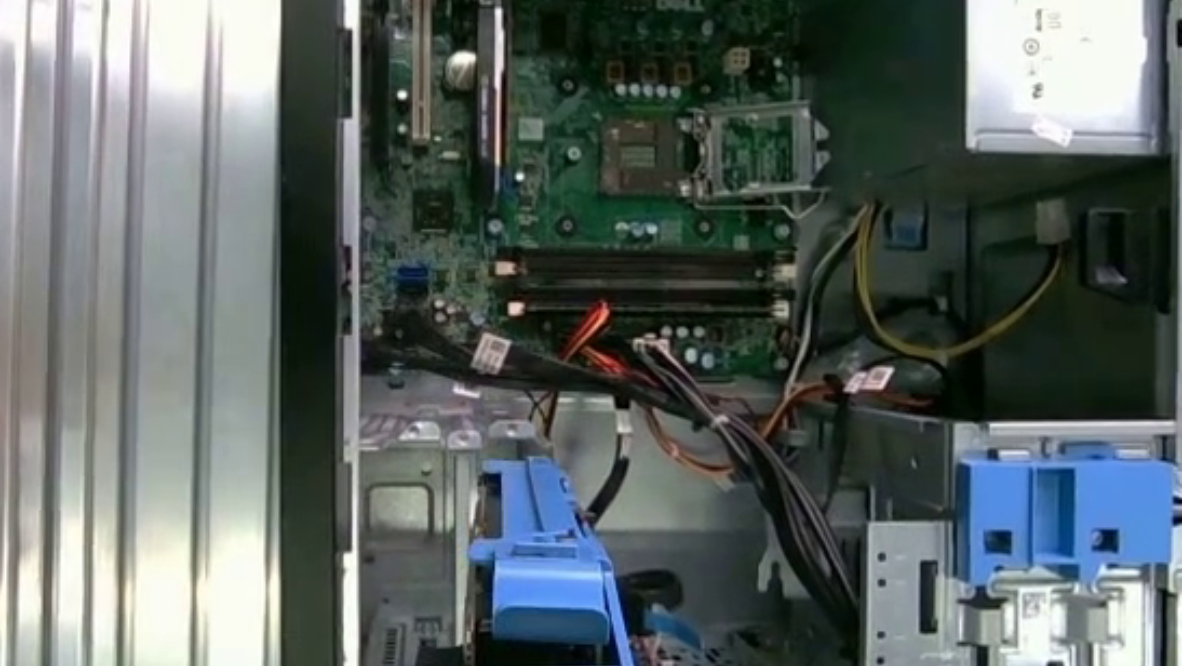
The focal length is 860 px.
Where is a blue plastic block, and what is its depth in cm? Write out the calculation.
Location: (1083, 511)
Edge pixels: (1061, 455), (1066, 576)
Span in pixels = sqrt((1066 - 1061)^2 + (576 - 455)^2) = 121 px
True span: about 4.8 cm
Distance from the camera = focal length * true span / span in pixels = 860 * 4.8 / 121 = 34.1 cm
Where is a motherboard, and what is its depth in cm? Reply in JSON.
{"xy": [588, 126], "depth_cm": 45.7}
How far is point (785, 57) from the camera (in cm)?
46.4
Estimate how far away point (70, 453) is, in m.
0.457
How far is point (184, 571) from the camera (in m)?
0.460
